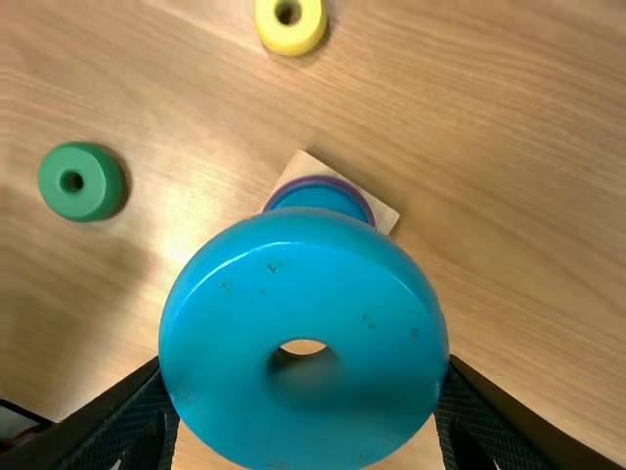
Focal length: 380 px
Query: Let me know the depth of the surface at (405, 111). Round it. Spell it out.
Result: Twenty-seven centimetres.
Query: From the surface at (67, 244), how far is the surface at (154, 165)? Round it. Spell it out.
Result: Ten centimetres.
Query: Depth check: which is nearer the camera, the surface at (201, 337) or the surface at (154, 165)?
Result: The surface at (201, 337).
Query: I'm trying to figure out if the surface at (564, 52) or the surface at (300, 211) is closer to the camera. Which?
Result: The surface at (300, 211).
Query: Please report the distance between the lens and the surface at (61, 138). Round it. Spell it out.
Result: Twenty-eight centimetres.
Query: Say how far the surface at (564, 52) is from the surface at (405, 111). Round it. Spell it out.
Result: Eleven centimetres.
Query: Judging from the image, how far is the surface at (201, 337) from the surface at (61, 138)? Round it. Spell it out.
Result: Twenty-eight centimetres.
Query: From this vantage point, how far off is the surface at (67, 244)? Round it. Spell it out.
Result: Thirty centimetres.
